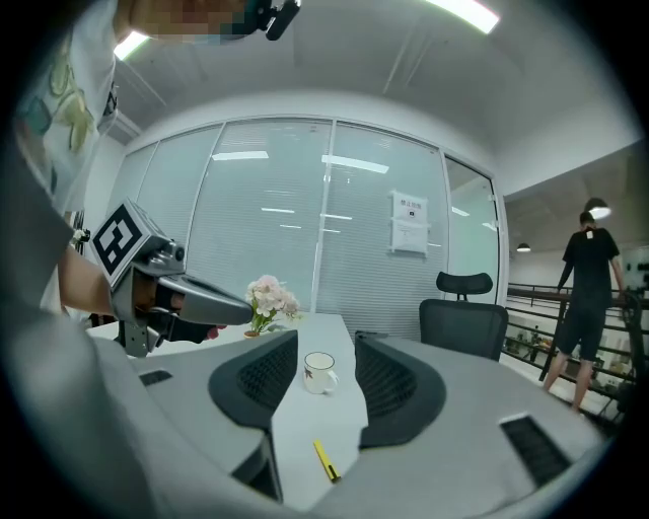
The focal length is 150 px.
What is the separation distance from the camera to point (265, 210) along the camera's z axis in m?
1.083

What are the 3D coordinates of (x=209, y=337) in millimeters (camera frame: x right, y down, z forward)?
(-141, 98, 148)

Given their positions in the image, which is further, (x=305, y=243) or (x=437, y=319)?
(x=305, y=243)

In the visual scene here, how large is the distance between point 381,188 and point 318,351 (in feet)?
3.934

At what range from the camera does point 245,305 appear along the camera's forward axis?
6.01 inches

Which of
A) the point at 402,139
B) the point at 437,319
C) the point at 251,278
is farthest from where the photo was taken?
the point at 402,139

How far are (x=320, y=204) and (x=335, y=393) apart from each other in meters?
1.082

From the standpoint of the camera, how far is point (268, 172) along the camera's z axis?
1098 mm

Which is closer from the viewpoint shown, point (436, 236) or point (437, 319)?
point (437, 319)

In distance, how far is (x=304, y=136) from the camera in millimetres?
1127

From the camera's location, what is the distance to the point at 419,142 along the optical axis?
1.181 m

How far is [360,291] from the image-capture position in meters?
1.092

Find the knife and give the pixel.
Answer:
(326,459)

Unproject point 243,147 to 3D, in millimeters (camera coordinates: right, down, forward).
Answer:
(-727, -980, 1105)

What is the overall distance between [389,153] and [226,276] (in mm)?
1711

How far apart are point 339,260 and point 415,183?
3.119 ft

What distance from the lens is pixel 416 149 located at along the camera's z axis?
3.853 feet

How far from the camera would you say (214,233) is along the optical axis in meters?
1.061
